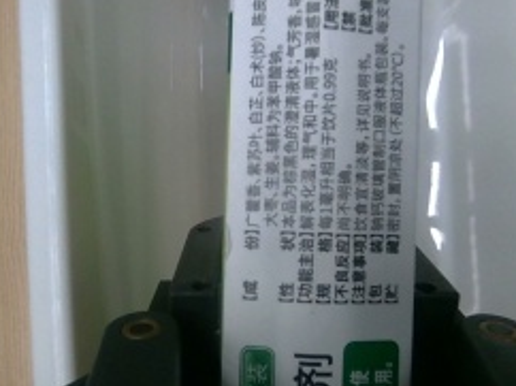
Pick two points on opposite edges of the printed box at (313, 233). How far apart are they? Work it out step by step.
Physical size ≈ 2.9 cm
Endpoints: (225, 232), (415, 235)
Apparent size = √((415 − 225)² + (235 − 232)²) = 190 px
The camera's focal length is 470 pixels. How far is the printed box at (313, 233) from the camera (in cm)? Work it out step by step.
Depth = focal length × physical size ÷ apparent size = 470 × 2.9 ÷ 190 = 7.2 cm
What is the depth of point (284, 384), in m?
0.071
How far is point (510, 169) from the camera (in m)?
0.203
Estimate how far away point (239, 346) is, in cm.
7.2
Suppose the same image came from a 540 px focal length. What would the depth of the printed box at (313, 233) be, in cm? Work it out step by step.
Depth = focal length × physical size ÷ apparent size = 540 × 2.9 ÷ 190 = 8.2 cm
